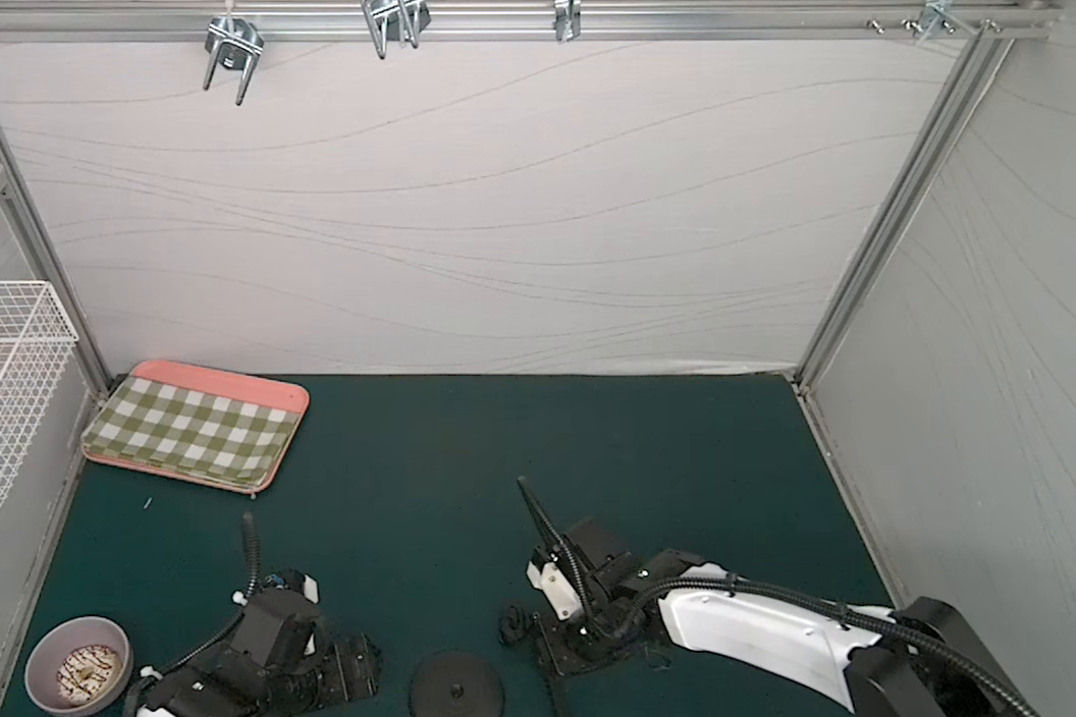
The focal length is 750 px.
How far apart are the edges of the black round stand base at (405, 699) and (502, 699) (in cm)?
11.6
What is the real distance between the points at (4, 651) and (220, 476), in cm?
36.1
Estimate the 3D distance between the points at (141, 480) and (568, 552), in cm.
68.8
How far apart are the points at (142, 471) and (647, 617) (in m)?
0.778
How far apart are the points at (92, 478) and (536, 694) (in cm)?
72.3
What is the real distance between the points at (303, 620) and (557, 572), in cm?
26.2
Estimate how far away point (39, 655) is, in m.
0.873
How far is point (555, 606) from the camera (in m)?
0.830
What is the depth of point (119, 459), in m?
1.122
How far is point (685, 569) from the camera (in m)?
0.653
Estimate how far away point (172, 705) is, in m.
0.598
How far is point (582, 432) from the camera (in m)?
1.178
